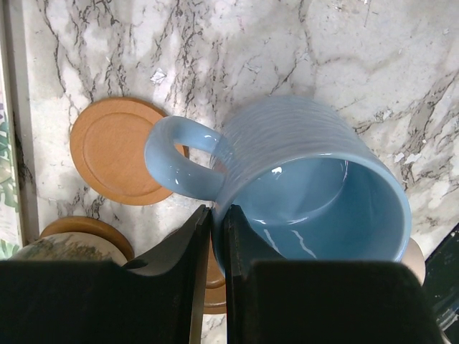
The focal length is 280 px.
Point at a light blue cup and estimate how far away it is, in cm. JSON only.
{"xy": [311, 189], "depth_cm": 18.1}
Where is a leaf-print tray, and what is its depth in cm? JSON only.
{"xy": [10, 209], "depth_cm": 24.3}
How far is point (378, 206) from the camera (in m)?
0.145
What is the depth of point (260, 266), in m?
0.034
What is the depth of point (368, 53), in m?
0.185
